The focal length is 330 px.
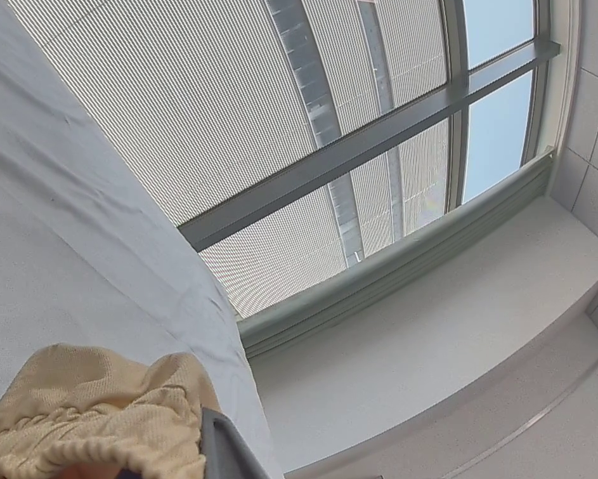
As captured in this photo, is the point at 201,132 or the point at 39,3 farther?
the point at 201,132

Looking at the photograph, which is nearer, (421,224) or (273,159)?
(273,159)

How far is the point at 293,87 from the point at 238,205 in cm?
58.8

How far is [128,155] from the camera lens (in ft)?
3.808

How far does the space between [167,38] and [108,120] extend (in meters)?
0.375

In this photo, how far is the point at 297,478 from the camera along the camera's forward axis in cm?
186.5

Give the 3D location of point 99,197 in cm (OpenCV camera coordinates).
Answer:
(-44.9, -10.1, 65.2)

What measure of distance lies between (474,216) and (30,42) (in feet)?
8.189

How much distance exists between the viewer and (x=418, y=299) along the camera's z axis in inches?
89.61

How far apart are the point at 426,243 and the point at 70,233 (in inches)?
80.34

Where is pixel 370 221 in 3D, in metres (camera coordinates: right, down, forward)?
(0.411, -0.101, 1.958)

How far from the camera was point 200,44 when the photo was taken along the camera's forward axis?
3.428 feet

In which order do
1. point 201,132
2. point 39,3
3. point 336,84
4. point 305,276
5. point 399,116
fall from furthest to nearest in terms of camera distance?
point 305,276 → point 399,116 → point 336,84 → point 201,132 → point 39,3

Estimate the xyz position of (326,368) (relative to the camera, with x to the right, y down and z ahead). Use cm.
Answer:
(20.4, 82.1, 209.2)

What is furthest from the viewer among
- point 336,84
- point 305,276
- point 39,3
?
point 305,276

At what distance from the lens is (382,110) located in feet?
5.416

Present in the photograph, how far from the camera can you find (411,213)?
6.914 ft

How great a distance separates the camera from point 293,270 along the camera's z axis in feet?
6.327

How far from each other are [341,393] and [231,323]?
38.64 inches

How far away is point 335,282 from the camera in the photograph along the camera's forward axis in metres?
2.042

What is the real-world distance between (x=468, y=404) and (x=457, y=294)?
77.8cm

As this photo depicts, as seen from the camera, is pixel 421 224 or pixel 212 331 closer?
pixel 212 331

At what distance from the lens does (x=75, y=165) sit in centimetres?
59.3
